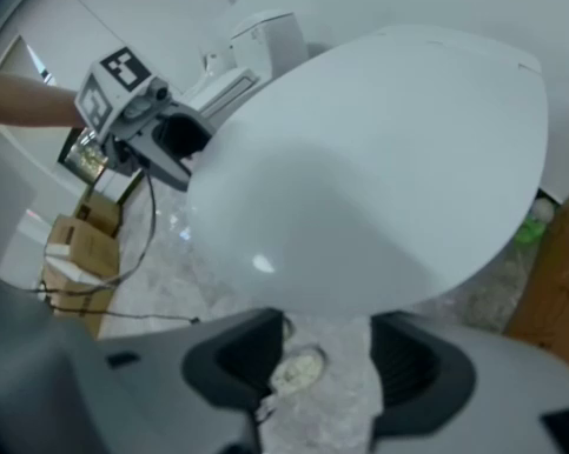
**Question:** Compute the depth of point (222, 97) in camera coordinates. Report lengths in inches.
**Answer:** It's roughly 23.6 in from the lens.

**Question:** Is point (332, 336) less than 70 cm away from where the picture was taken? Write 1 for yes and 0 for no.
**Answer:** 1

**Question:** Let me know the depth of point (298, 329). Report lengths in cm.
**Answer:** 54.1 cm, roughly.

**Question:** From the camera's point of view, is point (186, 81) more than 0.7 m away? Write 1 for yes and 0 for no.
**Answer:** 1

